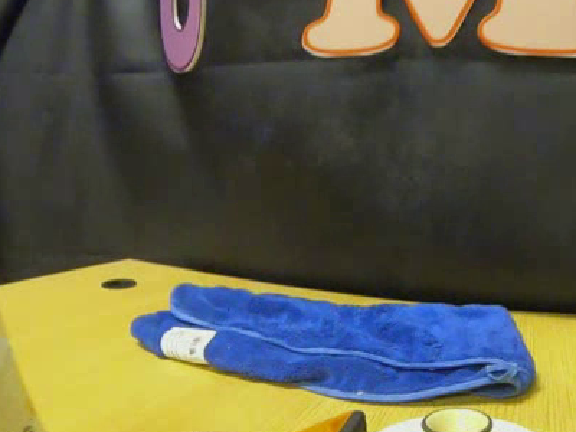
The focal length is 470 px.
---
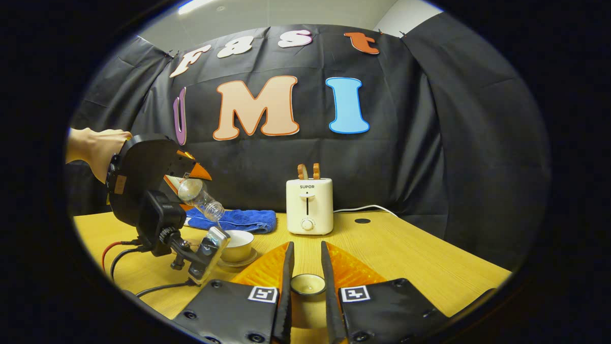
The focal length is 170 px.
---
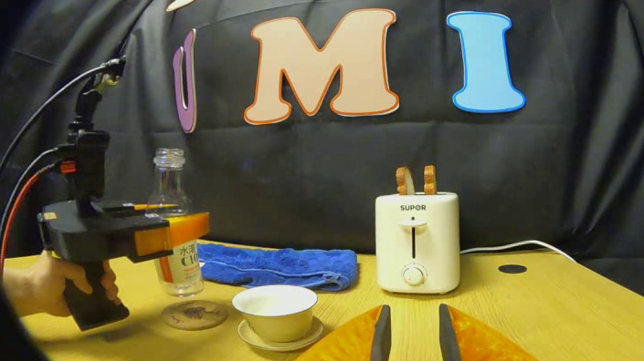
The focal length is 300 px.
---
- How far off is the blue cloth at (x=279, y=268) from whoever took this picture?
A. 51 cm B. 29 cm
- A
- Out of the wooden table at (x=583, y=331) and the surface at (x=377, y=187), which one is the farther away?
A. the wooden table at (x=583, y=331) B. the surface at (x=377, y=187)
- B
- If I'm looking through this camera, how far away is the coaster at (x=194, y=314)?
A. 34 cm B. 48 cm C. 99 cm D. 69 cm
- A
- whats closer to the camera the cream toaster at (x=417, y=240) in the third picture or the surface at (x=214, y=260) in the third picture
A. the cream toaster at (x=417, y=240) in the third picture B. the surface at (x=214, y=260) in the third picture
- A
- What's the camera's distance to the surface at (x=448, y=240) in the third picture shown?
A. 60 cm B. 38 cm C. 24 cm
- B
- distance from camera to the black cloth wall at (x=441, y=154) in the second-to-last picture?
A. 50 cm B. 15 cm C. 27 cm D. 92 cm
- A
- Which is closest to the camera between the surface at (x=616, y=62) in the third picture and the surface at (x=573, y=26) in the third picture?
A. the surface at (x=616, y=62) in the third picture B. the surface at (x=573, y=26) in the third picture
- A
